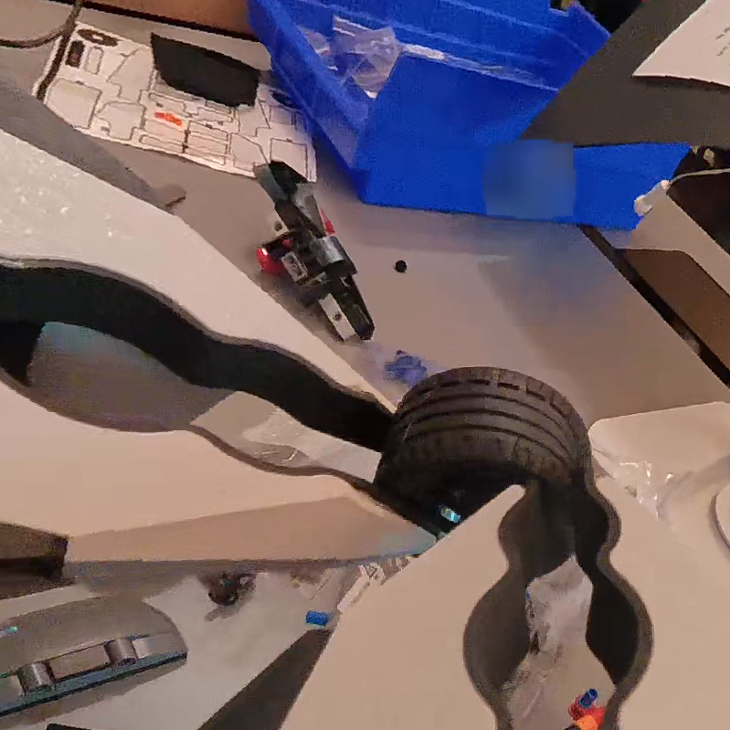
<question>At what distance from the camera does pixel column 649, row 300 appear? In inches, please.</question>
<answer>23.7 in</answer>
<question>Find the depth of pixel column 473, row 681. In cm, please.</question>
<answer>7.9 cm</answer>
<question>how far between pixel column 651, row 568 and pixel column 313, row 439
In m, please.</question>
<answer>0.217 m</answer>
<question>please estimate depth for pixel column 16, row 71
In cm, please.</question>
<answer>57.2 cm</answer>
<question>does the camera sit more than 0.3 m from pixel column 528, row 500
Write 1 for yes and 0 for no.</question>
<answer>0</answer>
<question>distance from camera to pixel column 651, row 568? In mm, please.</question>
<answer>93 mm</answer>
